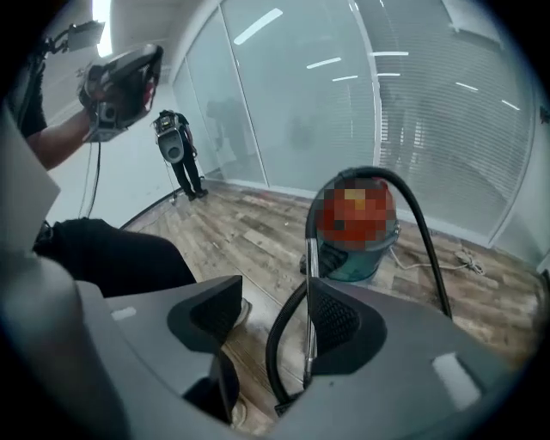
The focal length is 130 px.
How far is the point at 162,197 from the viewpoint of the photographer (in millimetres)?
2247

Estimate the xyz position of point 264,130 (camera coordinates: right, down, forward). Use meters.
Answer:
(-0.100, -0.765, 1.030)

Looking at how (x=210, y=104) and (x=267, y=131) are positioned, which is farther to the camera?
(x=210, y=104)

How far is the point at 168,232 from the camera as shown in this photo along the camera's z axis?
1206 millimetres

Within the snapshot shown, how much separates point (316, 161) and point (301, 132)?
246 millimetres

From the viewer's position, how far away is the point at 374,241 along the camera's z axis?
0.29m

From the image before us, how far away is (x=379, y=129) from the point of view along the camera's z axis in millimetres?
526

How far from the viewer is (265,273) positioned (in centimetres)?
67.7

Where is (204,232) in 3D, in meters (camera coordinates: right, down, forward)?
(-0.627, 0.140, 1.074)

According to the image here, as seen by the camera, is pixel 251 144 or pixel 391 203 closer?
pixel 391 203

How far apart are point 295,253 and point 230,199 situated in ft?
3.56

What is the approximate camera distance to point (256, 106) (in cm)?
91.9

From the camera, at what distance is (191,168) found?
1663 millimetres

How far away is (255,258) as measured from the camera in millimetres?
766

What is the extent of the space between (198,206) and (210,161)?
98.7cm

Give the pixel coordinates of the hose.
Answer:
(272,345)

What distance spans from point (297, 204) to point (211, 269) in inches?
32.99
